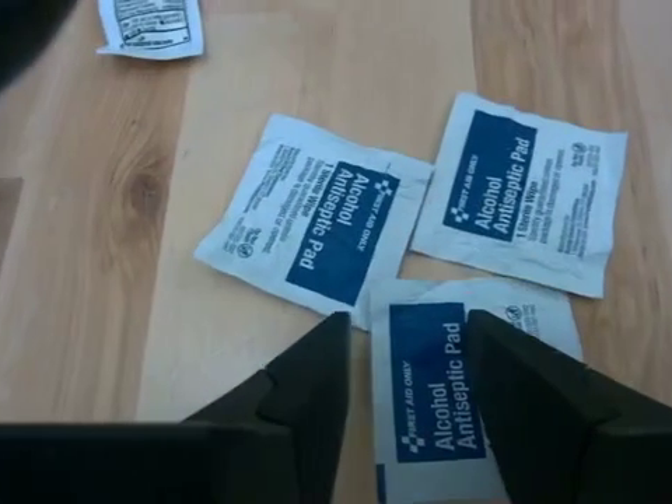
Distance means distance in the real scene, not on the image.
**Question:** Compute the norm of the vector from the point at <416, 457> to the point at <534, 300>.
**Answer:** 0.039 m

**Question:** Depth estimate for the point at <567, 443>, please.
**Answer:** 0.061 m

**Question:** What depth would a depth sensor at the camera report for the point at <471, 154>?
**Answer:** 0.104 m

